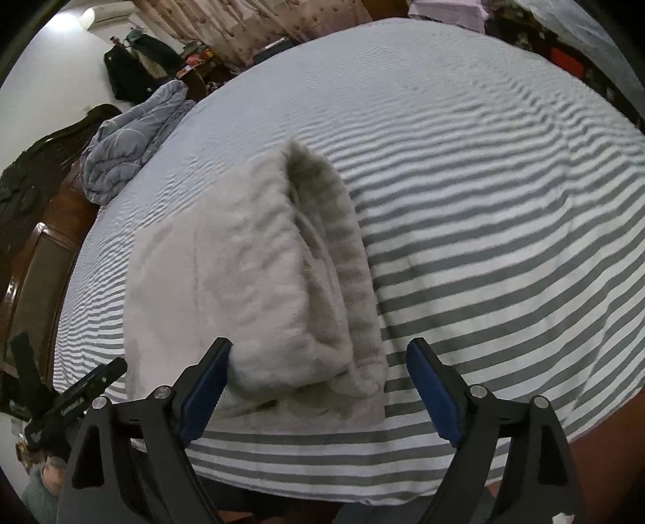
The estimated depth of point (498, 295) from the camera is 11cm.
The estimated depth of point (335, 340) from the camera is 11cm.
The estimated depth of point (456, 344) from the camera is 11cm.
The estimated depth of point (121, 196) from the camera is 73cm.
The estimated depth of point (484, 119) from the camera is 17cm.
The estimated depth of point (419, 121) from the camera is 20cm.
